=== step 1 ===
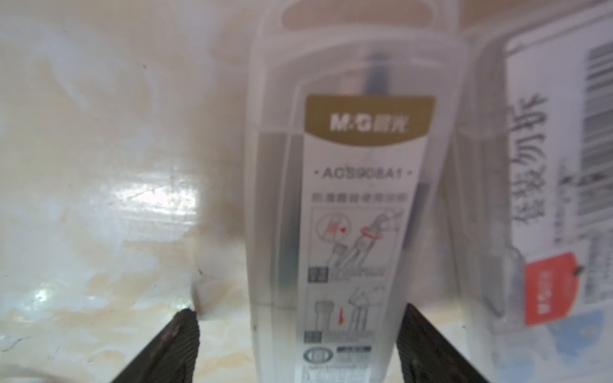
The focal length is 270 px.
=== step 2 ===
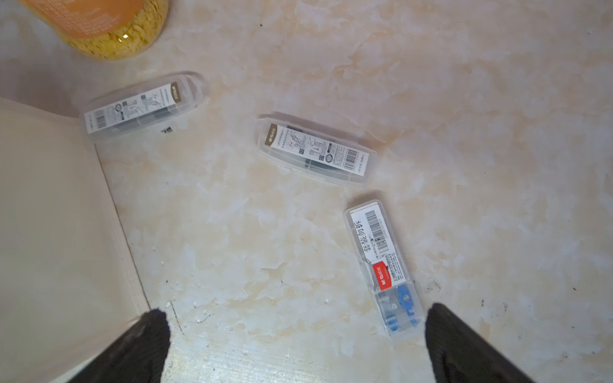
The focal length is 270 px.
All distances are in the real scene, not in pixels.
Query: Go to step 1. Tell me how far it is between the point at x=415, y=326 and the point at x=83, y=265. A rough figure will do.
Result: 0.11 metres
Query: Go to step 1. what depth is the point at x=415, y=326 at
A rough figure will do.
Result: 0.09 metres
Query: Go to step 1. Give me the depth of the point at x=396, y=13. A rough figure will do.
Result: 0.06 metres
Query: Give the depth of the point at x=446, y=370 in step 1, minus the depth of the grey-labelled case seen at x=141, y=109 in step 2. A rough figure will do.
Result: -0.22 metres
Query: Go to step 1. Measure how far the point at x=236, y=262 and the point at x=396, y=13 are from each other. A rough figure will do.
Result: 0.08 metres
